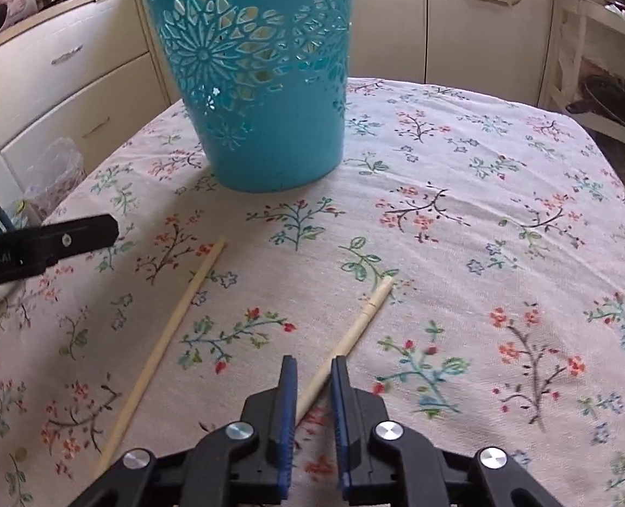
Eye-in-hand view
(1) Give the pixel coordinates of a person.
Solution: I can't answer that: there isn't a person in the photo.
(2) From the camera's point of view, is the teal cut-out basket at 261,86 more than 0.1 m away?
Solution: yep
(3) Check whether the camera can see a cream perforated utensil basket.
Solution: nope
